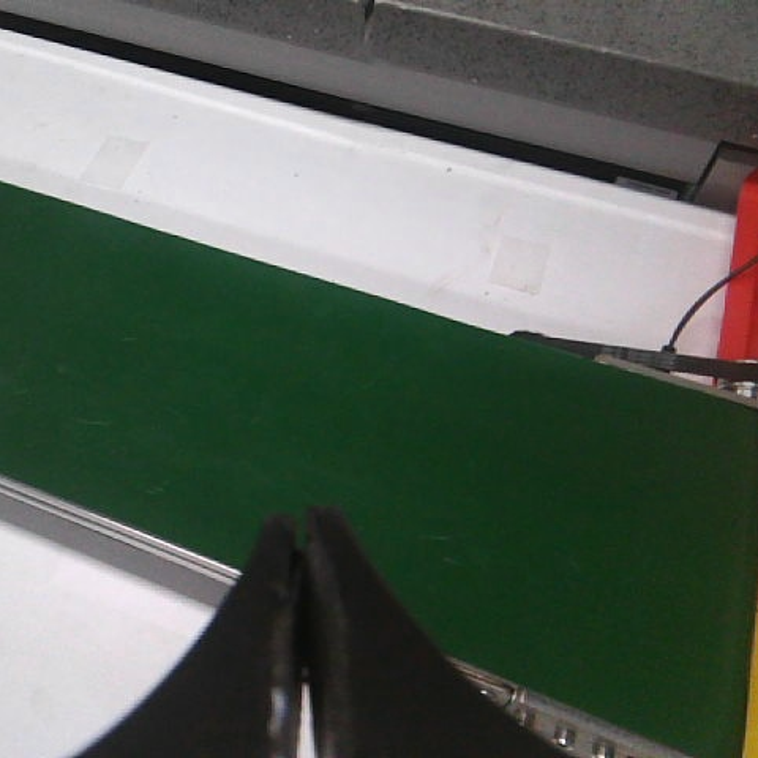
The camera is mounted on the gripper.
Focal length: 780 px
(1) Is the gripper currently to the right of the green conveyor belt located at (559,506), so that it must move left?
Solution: No
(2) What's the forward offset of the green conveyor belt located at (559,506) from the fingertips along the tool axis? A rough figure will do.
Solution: Approximately 18cm
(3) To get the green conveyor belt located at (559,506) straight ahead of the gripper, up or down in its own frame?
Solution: Down
